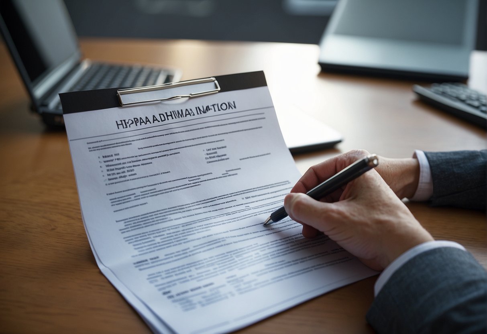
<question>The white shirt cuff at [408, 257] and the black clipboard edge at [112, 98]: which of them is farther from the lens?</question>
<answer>The black clipboard edge.</answer>
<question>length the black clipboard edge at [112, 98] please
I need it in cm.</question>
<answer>About 21.2 centimetres.</answer>
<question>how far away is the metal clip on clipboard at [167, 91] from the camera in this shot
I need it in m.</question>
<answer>About 0.629 metres.</answer>
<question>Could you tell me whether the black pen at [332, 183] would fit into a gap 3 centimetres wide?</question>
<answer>Yep.</answer>
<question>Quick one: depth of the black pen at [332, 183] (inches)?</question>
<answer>About 22.0 inches.</answer>
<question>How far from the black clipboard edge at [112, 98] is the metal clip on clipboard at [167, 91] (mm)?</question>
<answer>About 61 millimetres.</answer>
